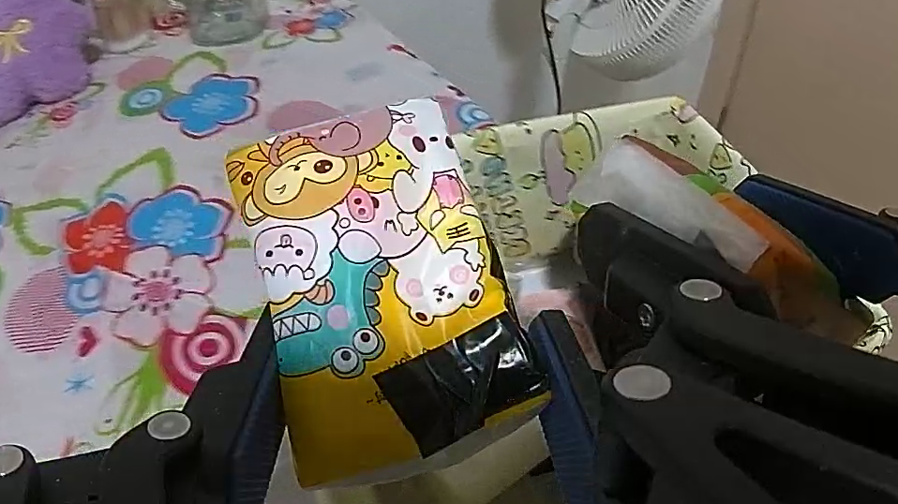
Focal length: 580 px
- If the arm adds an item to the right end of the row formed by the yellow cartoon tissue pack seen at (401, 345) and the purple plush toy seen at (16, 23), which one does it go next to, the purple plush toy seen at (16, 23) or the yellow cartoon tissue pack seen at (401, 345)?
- the yellow cartoon tissue pack
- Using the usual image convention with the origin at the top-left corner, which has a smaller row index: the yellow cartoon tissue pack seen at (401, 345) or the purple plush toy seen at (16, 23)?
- the purple plush toy
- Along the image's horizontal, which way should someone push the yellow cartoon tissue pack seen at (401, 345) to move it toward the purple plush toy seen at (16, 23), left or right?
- left
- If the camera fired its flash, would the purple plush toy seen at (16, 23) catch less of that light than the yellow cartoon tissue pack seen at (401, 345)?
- yes
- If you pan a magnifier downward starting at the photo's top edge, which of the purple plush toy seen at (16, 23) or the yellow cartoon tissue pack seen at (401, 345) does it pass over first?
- the purple plush toy
